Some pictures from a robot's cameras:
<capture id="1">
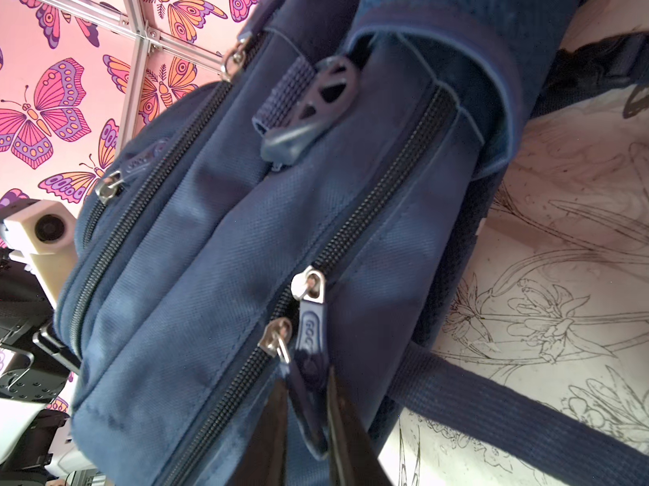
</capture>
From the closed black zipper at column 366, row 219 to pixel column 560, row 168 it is 0.161 m.
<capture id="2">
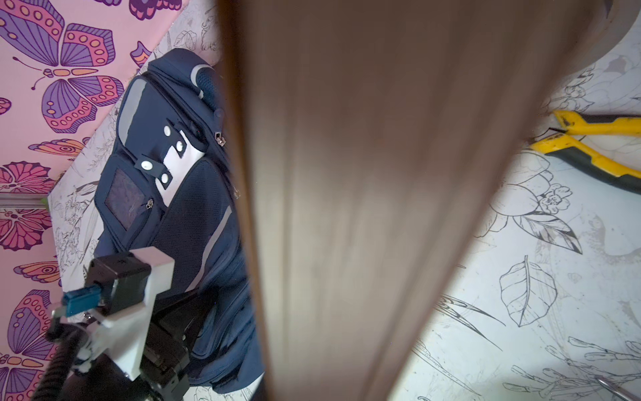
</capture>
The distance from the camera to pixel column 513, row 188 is 0.209 m.
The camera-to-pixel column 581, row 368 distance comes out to 0.187 m.
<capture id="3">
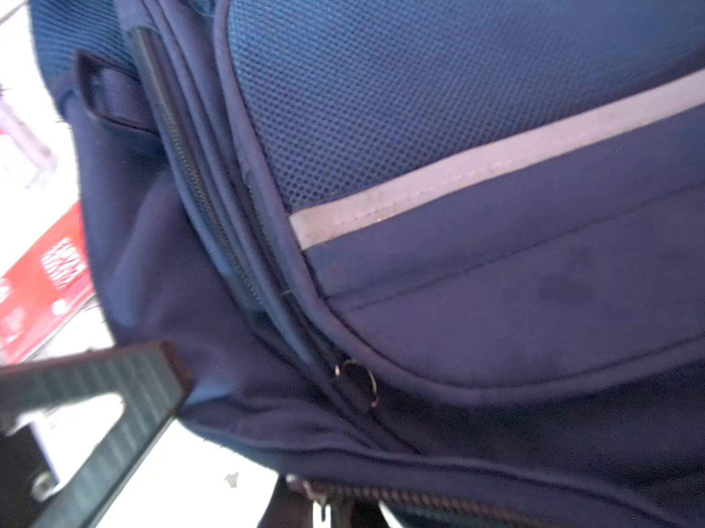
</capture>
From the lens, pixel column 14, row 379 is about 0.060 m away.
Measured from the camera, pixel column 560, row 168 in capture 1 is 0.179 m away.
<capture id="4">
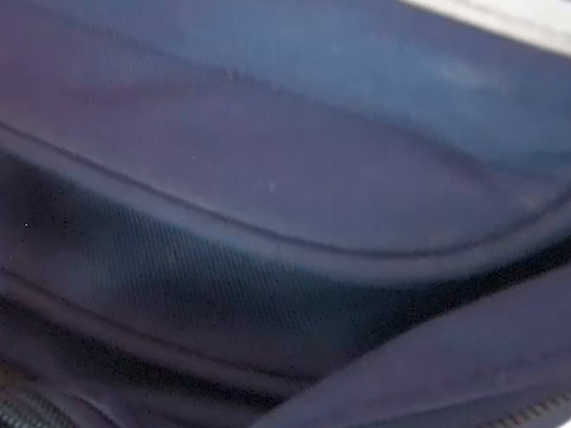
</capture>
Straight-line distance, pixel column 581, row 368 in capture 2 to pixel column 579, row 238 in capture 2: 0.100 m.
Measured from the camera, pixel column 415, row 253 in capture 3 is 0.077 m away.
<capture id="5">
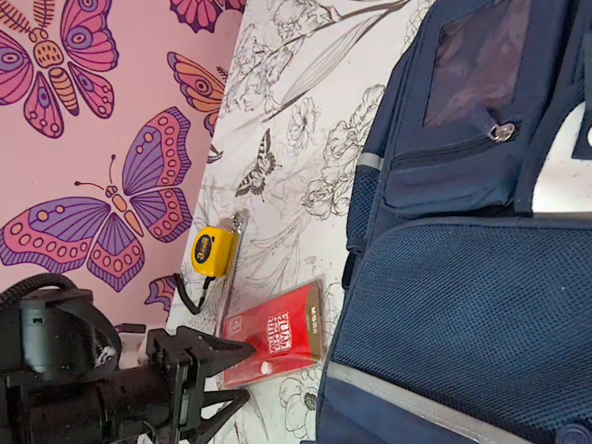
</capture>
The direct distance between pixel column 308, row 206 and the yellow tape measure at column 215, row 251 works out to 0.144 m.
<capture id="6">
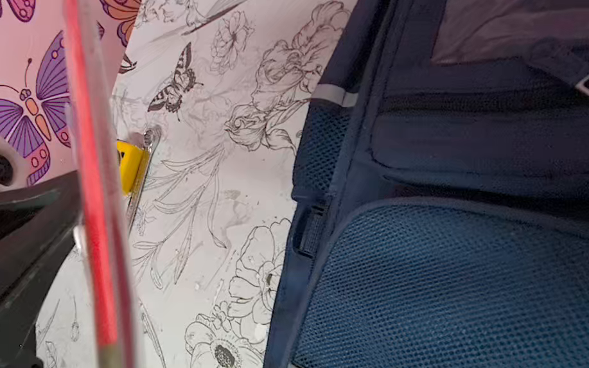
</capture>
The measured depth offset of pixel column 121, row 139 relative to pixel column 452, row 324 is 0.323 m.
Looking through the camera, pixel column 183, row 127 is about 0.462 m away.
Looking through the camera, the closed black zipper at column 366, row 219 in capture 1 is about 0.094 m away.
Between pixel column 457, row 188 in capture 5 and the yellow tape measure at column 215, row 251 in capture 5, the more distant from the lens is the yellow tape measure at column 215, row 251 in capture 5.
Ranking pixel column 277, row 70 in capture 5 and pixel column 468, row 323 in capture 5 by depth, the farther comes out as pixel column 277, row 70 in capture 5.
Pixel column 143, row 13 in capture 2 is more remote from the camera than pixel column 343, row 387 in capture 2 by 0.377 m.
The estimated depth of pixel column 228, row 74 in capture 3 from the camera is 0.086 m.
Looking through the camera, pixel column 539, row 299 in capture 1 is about 0.179 m away.
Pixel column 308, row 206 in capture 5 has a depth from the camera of 0.527 m.
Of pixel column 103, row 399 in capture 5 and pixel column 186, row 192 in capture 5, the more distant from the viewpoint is pixel column 186, row 192 in capture 5.
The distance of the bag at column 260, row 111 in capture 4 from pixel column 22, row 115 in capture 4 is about 0.046 m.
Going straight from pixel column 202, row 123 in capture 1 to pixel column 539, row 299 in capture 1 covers 0.210 m.
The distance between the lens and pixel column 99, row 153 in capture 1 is 0.652 m.
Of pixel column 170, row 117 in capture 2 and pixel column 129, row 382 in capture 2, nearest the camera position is pixel column 129, row 382 in capture 2.
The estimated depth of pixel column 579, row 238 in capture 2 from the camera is 0.190 m.
